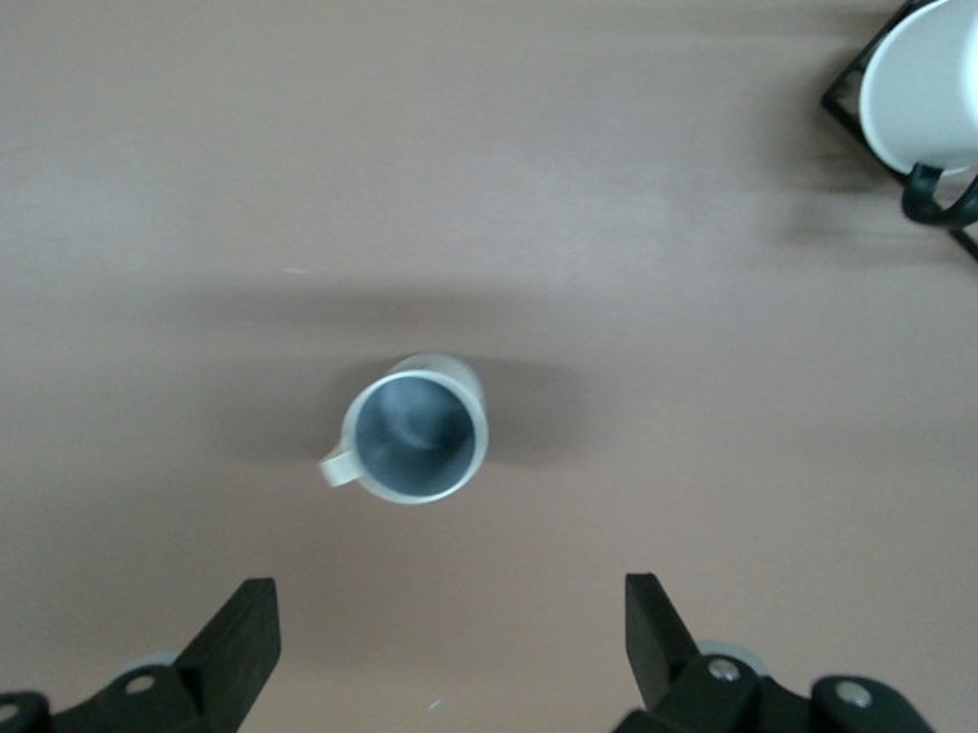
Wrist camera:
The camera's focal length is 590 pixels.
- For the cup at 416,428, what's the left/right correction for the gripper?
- About 4.3 centimeters to the left.
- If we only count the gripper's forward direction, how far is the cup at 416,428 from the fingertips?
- Still 27.5 centimeters.
